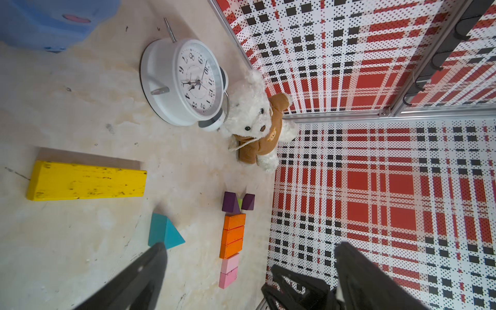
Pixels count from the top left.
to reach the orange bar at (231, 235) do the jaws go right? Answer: no
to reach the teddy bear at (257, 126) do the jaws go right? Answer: yes
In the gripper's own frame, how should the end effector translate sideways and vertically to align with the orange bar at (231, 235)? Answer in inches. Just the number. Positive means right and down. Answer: (-1.7, 10.2)
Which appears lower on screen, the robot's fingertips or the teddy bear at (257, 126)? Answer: the robot's fingertips
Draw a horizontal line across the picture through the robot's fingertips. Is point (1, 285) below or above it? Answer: below
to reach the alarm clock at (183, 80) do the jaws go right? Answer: no
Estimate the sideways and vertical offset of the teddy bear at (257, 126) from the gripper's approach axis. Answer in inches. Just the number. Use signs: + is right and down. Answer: (0.6, 1.1)
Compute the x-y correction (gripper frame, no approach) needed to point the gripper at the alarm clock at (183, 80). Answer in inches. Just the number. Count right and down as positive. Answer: (-3.4, -2.6)
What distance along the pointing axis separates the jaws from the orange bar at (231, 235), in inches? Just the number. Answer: 8.8
